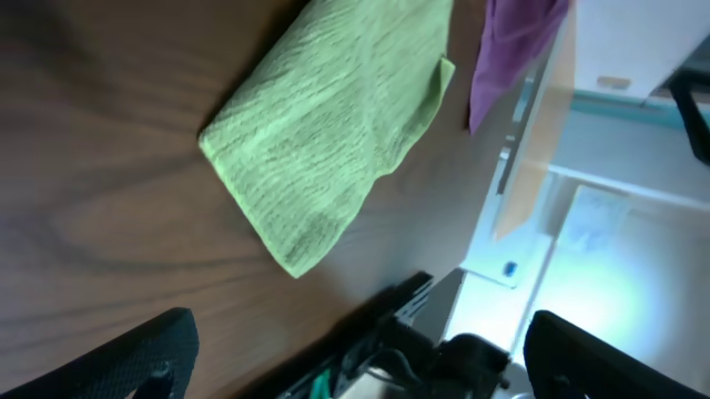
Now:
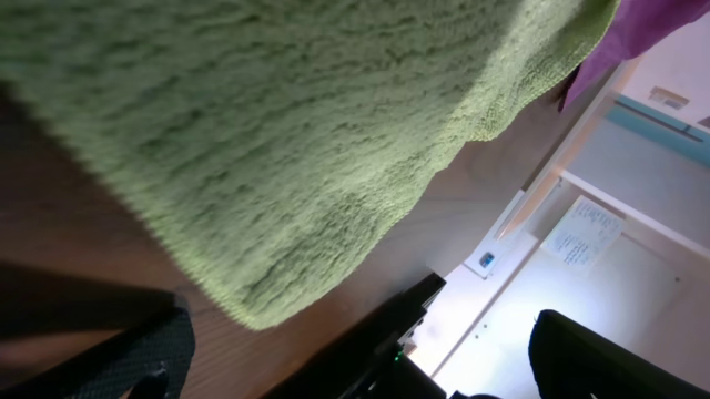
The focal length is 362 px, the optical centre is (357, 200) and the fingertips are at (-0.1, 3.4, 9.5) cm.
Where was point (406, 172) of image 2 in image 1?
[343, 199]
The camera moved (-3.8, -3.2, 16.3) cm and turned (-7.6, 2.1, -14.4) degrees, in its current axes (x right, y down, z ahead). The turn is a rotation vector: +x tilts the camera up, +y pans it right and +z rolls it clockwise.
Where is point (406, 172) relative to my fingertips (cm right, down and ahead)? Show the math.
Same point in image 1: (343, 199)
Lens distortion: small
Corrected for the turn = (343, 199) rotated by (7.6, -2.1, 14.4) degrees = (336, 146)
Shift in x = 336 - 406 = -70 px
Pixels from centre = 336 - 357 = -21 px
Depth = (focal length * move right - pixels from centre * move ahead) / shift = (362 * (-3.8) - (-21) * 16.3) / (-70) = (-1375.6 - (-342.3)) / (-70) = -1033.3 / (-70) = 14.8 cm
Right of the camera = (x - centre x) * depth / focal length = (406 - 357) * 14.8 / 362 = 2.0 cm
Down from the camera = (y - centre y) * depth / focal length = (172 - 200) * 14.8 / 362 = -1.1 cm
From the fingertips = (right, down, depth) - fingertips = (2.0, -1.1, 14.8) - (-0.1, 3.4, 9.5) = (2.1, -4.5, 5.3) cm
If I closed now, would that point be between the fingertips? no
